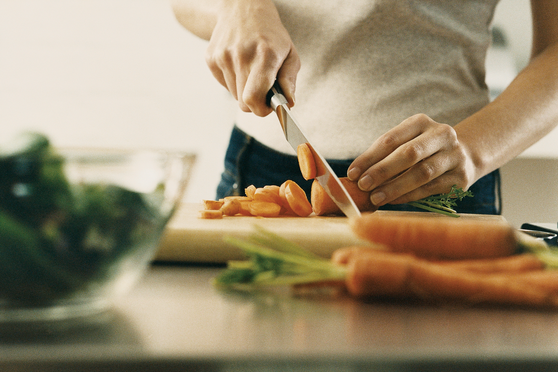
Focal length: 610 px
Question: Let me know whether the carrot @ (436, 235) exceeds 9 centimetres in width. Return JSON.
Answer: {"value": false}

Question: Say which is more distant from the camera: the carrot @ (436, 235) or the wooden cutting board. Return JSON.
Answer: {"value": "wooden cutting board"}

